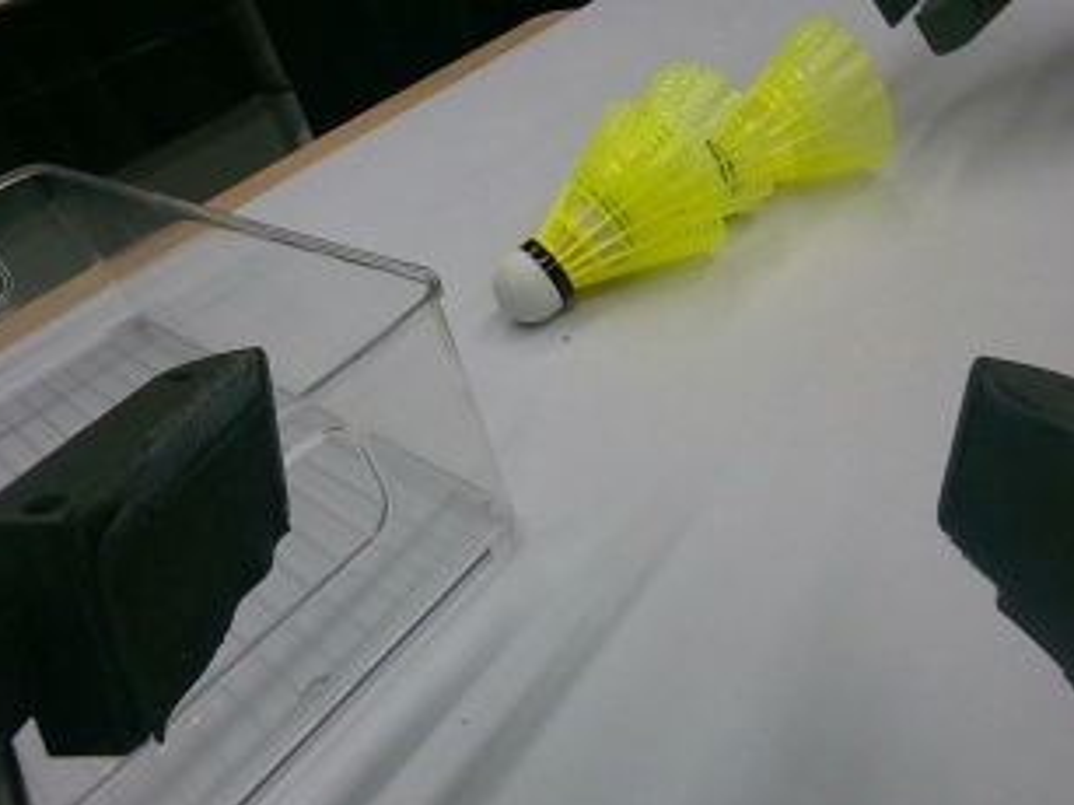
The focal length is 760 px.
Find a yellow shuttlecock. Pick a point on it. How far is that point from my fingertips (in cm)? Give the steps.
Where the fingertips would meet: pixel (628, 463), depth: about 11.2 cm
Yellow shuttlecock: pixel (809, 131), depth: about 29.4 cm
Forward = object depth - fingertip depth = 29.4 - 11.2 = 18.2 cm
Right of the fingertips: about 8.8 cm
Down from the fingertips: about -11.8 cm
Total distance = sqrt(forward^2 + right^2 + down^2) = sqrt(18.2^2 + 8.8^2 + (-11.8)^2) = 23.4 cm
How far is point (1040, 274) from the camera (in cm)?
24.4
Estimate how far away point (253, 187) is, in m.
0.513
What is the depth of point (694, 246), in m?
0.288
